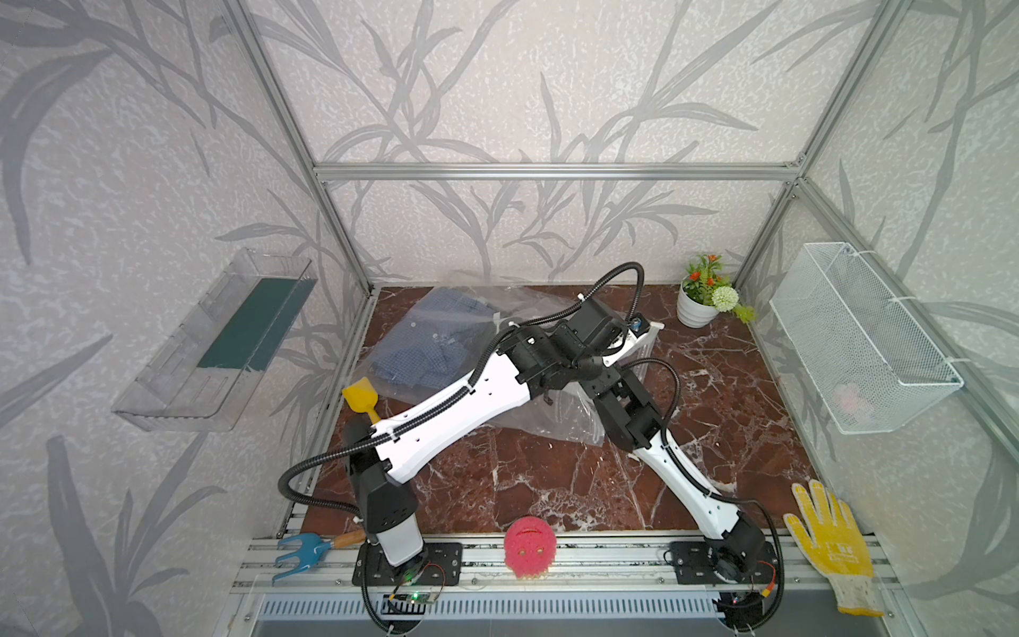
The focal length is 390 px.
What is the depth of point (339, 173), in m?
0.950
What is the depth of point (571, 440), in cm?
73.4
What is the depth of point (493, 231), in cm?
112.3
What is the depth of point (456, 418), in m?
0.440
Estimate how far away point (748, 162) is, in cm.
96.5
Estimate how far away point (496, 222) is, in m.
1.103
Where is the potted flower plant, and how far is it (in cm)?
(705, 292), 102.6 cm
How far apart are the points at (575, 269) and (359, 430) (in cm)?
90.3
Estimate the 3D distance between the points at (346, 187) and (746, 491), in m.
1.192
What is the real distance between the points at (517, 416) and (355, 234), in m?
0.693
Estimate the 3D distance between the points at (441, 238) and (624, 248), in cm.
54.4
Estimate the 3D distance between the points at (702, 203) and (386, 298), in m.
0.959
